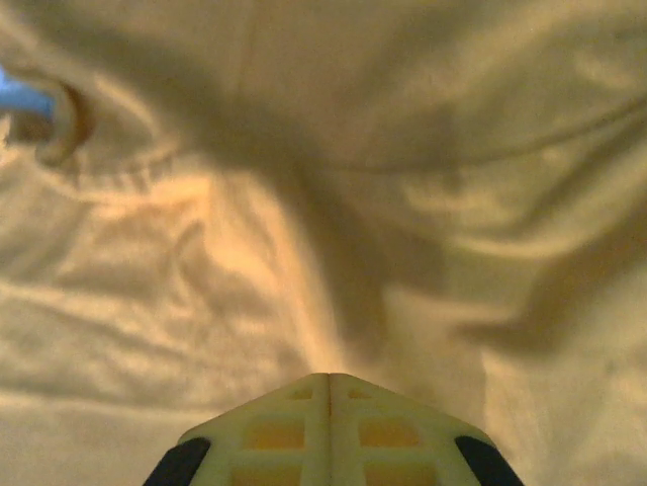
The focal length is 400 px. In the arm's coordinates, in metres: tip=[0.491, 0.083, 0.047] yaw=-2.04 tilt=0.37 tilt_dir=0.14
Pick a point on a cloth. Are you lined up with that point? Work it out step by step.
Cloth: pixel (270, 192)
Spot straight below the gripper: (351, 344)
Offset right in the image ≈ -0.024 m
Offset up in the image ≈ 0.046 m
Image right, in the arm's axes = (cos(yaw), sin(yaw)) = (cos(-2.04), sin(-2.04)) = (-0.452, -0.892)
Image up, in the arm's axes = (-sin(yaw), cos(yaw)) = (0.892, -0.452)
Move = offset right * image right + offset up * image up = -0.024 * (-0.452, -0.892) + 0.046 * (0.892, -0.452) = (0.052, 0.001) m
Target = tip + move = (0.491, 0.083) + (0.052, 0.001) = (0.543, 0.084) m
Length of the move = sqrt(0.052^2 + 0.001^2) = 0.052 m
Lined up (within 0.02 m)? 0.052 >= 0.02, so no
